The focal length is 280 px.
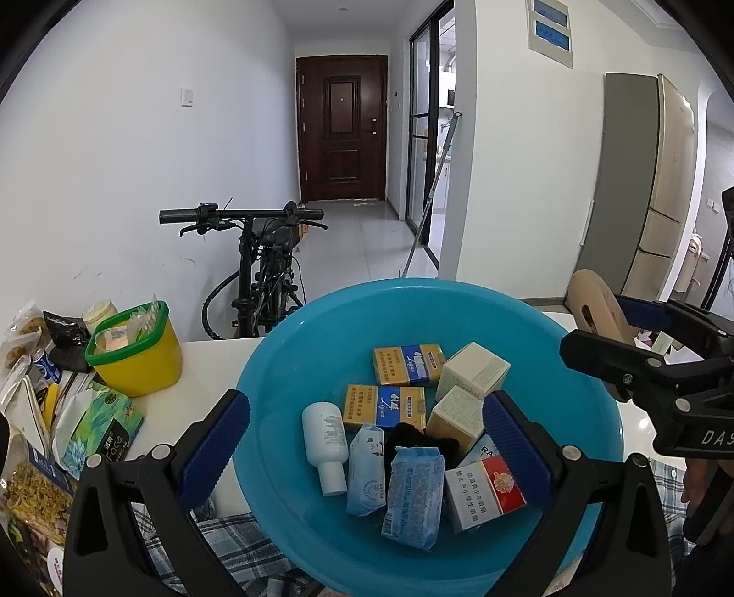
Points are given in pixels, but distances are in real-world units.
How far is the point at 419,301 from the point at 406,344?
0.057 metres

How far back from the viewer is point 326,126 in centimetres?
317.1

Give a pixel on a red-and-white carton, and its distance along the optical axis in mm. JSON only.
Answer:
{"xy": [482, 489], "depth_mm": 176}

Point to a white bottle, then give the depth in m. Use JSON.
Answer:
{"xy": [327, 441], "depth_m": 0.229}

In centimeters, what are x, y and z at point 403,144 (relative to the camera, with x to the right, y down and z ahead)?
(41.2, -179.5, 267.3)

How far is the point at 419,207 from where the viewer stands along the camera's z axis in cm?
268.6

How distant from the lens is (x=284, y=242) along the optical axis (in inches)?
50.54

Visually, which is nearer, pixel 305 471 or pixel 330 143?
pixel 305 471

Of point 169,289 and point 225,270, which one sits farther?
point 225,270

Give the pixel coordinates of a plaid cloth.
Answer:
(234, 542)

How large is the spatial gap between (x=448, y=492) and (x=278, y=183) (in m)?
2.780

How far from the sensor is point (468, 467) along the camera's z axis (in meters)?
0.194

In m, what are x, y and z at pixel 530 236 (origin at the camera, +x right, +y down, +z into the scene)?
(0.978, -0.441, 1.438)

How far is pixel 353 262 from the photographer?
2.298 m

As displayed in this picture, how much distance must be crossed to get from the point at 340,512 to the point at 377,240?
264.4 centimetres

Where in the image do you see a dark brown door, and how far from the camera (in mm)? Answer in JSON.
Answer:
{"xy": [342, 129], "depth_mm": 3215}

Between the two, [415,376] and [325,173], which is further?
[325,173]

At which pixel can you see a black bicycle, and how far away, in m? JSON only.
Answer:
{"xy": [264, 271], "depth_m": 1.115}

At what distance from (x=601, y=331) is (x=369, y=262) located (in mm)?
2237

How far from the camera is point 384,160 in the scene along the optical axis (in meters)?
3.516

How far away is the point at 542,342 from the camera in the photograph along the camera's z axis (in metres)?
0.277

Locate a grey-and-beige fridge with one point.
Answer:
(642, 184)

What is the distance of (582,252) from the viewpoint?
1.463m
